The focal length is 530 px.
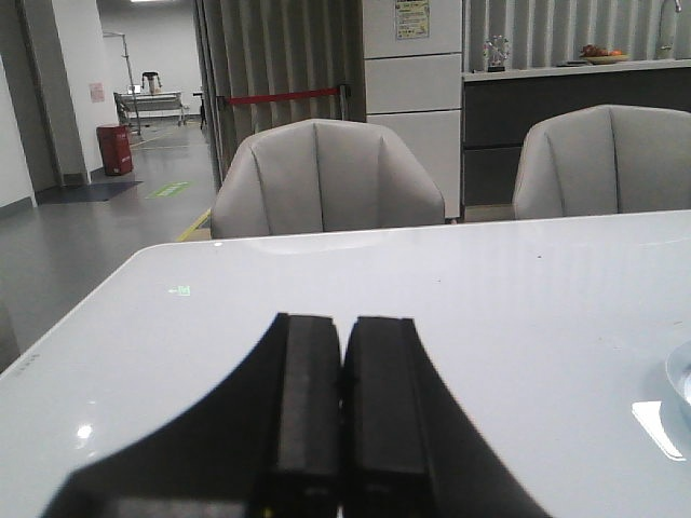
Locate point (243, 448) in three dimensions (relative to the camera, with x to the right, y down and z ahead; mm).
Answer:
(-14, 30, 74)

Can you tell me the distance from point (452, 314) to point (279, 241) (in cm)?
38.4

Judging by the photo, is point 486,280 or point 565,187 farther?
point 565,187

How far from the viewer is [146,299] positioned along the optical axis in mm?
688

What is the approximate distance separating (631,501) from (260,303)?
1.427 ft

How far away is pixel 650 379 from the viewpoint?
1.494 feet

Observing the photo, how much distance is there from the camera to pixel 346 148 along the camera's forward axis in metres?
1.184

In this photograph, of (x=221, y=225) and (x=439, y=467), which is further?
(x=221, y=225)

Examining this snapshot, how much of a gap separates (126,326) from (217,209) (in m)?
0.490

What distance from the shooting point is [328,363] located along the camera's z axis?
10.0 centimetres

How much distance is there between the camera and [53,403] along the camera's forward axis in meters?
0.475

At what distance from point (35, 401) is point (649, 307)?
2.040ft

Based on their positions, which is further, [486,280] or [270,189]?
[270,189]

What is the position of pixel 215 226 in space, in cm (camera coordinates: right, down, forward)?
(-26.3, -1.8, 106.2)

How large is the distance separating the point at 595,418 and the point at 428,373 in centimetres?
37.8

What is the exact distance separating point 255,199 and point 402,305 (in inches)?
22.97

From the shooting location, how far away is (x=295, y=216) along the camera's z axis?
46.26 inches

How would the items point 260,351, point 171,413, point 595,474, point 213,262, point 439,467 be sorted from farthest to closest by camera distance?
1. point 213,262
2. point 171,413
3. point 595,474
4. point 260,351
5. point 439,467

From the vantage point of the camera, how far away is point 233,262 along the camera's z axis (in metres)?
0.803

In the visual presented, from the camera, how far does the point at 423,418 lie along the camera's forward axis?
84 millimetres

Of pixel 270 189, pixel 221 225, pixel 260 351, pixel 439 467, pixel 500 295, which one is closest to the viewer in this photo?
pixel 439 467

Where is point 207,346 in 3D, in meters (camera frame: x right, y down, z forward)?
(-0.145, 0.117, 0.556)

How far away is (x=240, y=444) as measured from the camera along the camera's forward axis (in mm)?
75
